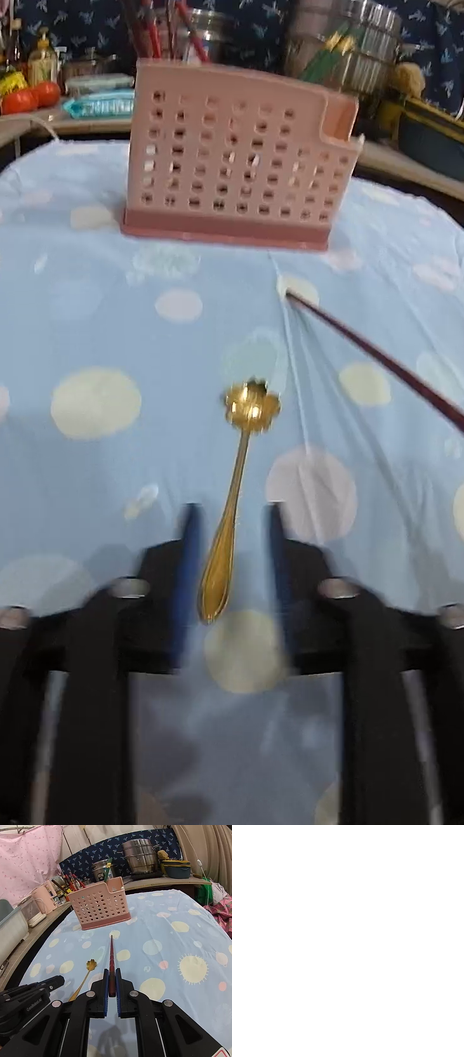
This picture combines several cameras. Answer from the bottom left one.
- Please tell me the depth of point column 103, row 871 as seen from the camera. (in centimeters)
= 86.7
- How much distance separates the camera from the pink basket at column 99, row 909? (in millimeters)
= 356
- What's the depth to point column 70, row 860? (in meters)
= 1.032
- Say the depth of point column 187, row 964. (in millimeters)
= 184
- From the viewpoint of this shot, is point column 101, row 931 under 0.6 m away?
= Yep.
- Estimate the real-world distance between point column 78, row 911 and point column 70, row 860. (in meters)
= 1.200
